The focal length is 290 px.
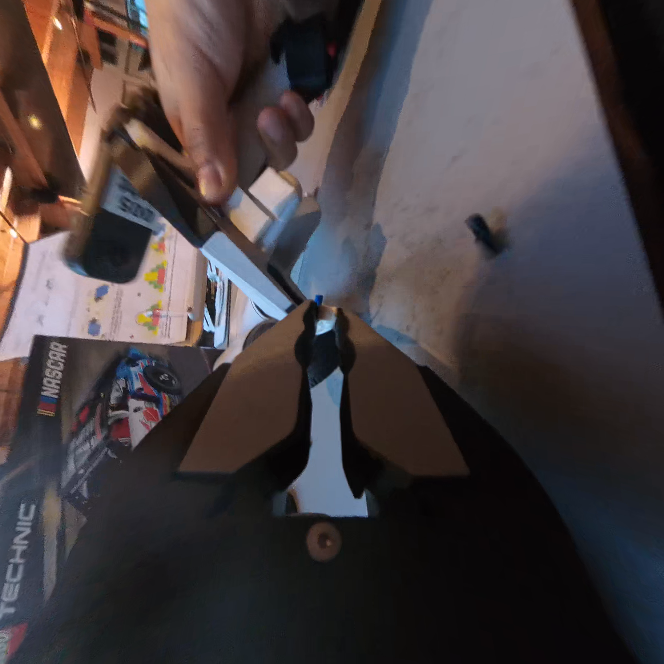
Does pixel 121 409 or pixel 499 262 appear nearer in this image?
pixel 499 262

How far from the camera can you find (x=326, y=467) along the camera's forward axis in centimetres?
19.7

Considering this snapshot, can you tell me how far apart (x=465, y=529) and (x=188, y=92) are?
19.4 centimetres

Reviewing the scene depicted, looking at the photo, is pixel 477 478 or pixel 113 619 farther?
pixel 477 478

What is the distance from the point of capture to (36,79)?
3.896 meters

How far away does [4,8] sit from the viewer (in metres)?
3.118

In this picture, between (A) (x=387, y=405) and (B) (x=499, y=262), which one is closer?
(A) (x=387, y=405)

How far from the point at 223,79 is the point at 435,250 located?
0.133 meters

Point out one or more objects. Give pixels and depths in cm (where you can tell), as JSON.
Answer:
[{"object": "white lego assembly", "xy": [326, 320], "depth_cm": 13.7}, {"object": "instruction sheet", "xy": [103, 301], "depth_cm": 55.9}, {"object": "blue pin", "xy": [318, 298]}]

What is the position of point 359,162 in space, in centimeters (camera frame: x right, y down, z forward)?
(1.8, -11.0, 19.3)

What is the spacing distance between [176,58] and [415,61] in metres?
0.115

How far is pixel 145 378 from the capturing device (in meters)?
0.431

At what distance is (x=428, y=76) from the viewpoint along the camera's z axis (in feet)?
0.471

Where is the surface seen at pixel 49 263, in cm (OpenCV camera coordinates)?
(-61.1, -14.7, 62.7)

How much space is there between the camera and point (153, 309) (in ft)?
1.808

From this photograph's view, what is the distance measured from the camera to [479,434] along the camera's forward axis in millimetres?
73

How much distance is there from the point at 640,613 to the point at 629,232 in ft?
0.290

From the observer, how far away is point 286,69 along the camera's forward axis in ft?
0.530
